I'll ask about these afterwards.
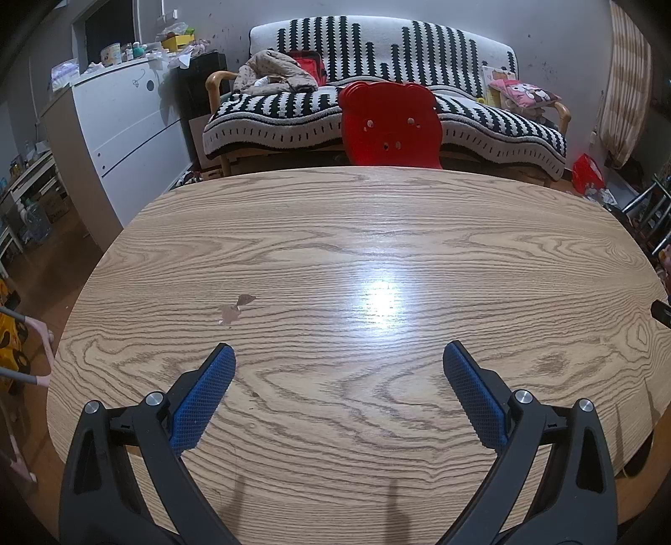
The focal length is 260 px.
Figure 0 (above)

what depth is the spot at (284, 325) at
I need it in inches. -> 8.8
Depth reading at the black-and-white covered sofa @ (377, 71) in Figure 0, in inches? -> 41.1
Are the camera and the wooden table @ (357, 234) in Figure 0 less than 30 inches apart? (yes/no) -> yes
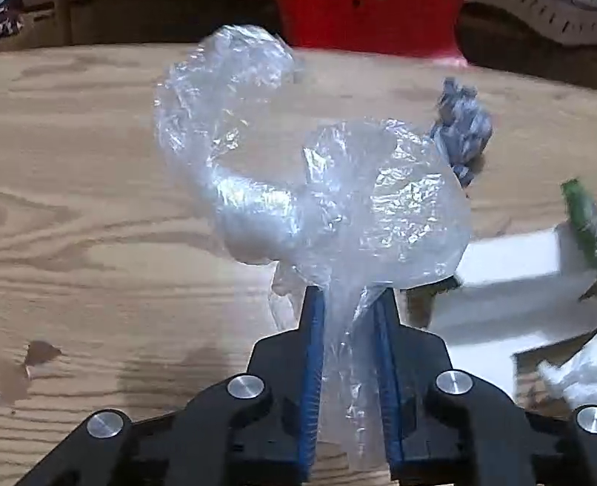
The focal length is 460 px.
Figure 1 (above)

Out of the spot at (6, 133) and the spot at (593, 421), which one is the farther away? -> spot at (6, 133)
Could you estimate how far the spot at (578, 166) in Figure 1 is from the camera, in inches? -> 12.4
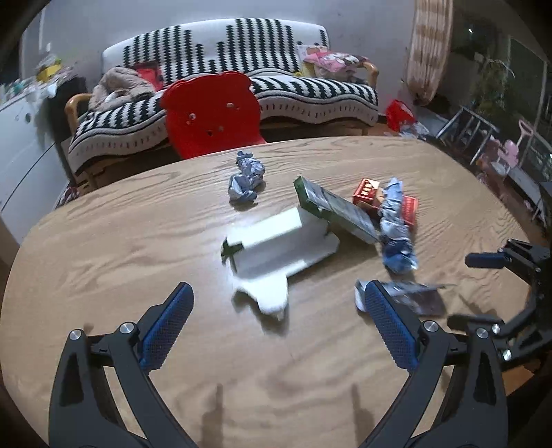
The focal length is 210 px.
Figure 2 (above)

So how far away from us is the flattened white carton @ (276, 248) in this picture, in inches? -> 7.6
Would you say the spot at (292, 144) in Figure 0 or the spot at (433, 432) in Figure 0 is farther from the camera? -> spot at (292, 144) in Figure 0
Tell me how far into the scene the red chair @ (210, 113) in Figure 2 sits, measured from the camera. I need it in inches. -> 23.1
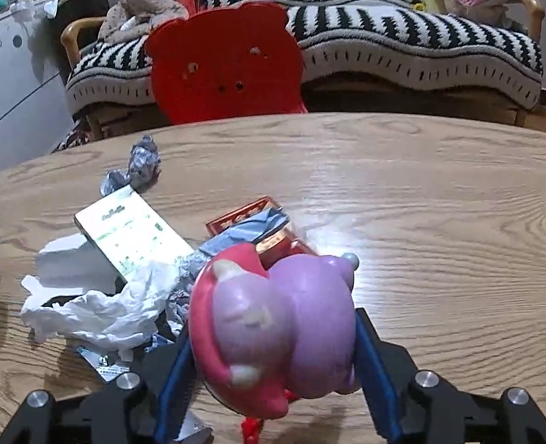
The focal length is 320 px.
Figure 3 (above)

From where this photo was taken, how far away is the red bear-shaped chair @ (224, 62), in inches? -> 25.9
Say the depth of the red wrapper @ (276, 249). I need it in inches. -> 8.1
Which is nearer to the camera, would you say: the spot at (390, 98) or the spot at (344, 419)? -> spot at (344, 419)
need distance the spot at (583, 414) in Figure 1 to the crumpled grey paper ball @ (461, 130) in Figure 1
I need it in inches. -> 9.9
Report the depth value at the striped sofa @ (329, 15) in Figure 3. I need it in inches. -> 31.9
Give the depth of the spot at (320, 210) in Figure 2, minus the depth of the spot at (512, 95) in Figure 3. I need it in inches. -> -22.0
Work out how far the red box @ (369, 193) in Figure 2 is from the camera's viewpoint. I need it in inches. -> 10.3
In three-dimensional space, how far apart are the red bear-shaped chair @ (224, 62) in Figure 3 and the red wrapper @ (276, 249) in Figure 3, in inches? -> 23.6
